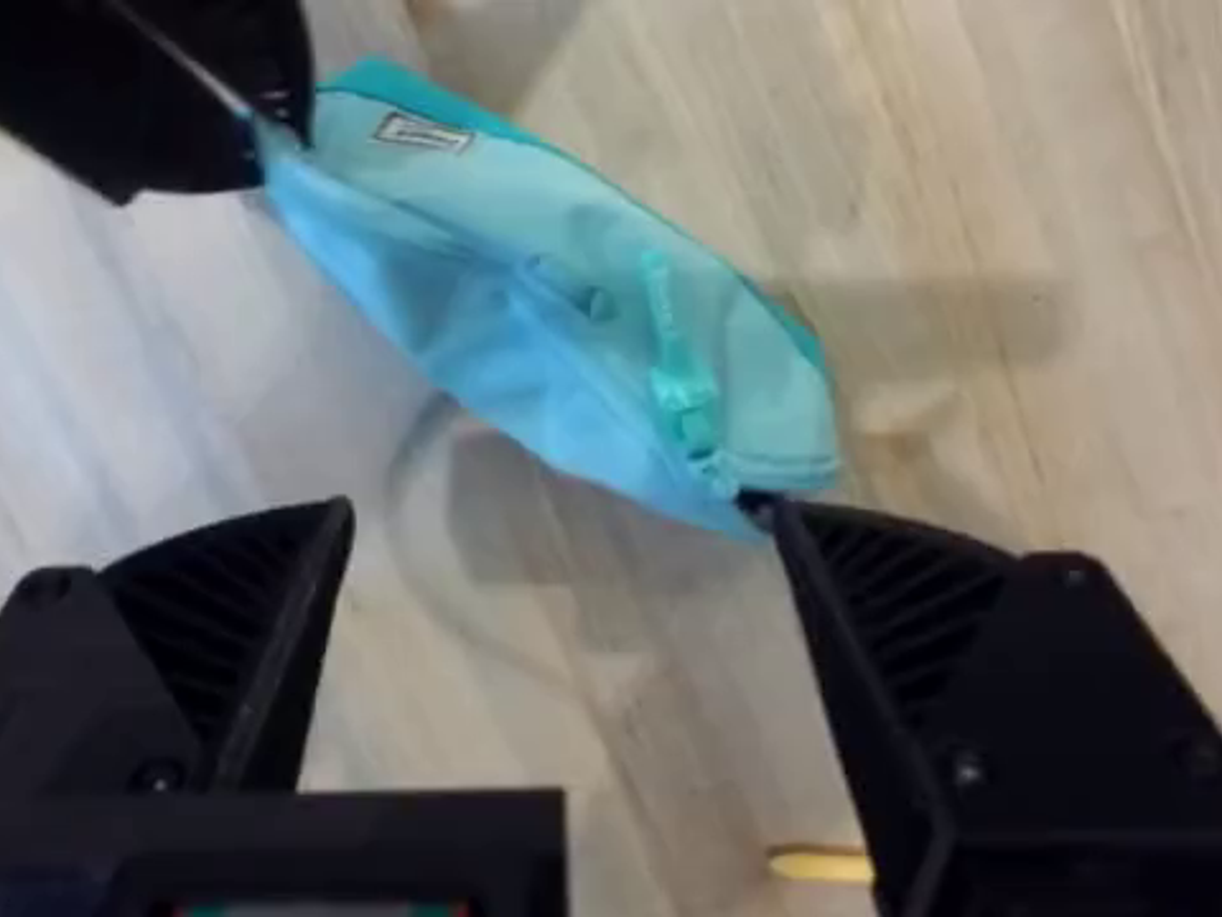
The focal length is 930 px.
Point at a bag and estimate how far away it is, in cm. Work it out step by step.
Position in the image: (558, 306)
Edges: (311, 142), (821, 487)
Apparent span = √((821 - 311)² + (487 - 142)²) = 616 px
Real span ≈ 19.6 cm
Depth = focal length · real span / apparent span = 930 · 19.6 / 616 = 29.6 cm
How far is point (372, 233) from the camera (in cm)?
28.2
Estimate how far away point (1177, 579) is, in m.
0.35
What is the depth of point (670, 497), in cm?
29.6
